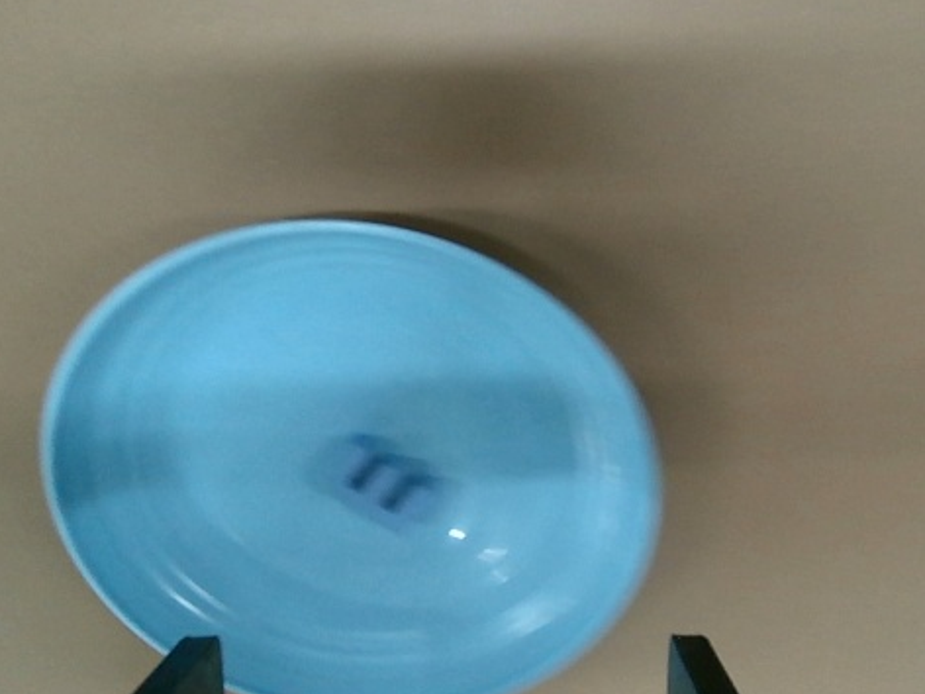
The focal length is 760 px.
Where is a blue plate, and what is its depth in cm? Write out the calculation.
Location: (198, 377)
Edge pixels: (42, 470), (657, 470)
Apparent size = 657 - 42 = 615 px
True size: about 19.5 cm
Depth = focal length * true size / apparent size = 760 * 19.5 / 615 = 24.1 cm
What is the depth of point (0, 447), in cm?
26.6
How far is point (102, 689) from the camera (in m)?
0.32
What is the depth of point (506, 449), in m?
0.26
